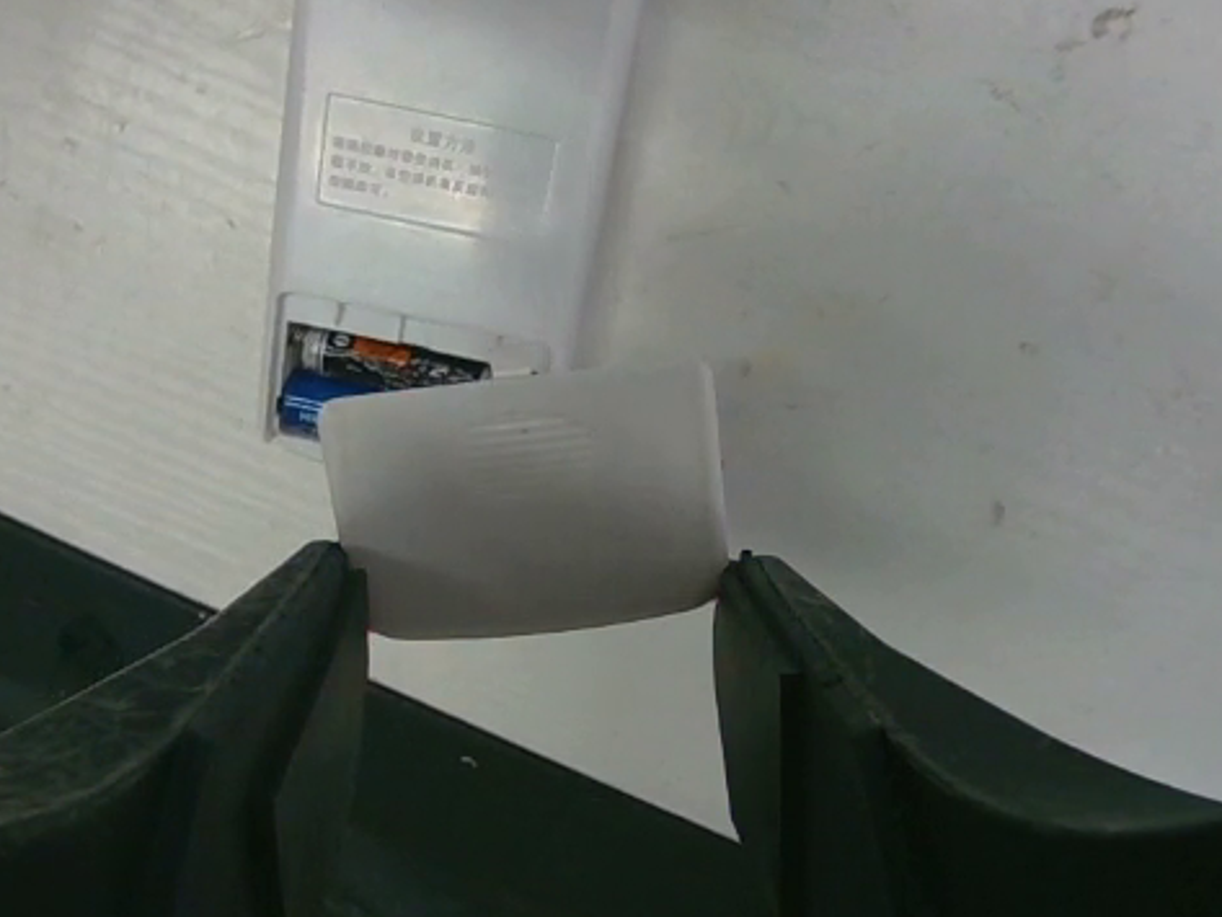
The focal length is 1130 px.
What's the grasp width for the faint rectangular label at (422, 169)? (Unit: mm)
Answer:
About 17 millimeters.
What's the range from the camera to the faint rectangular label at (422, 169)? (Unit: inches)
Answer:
About 7.2 inches.
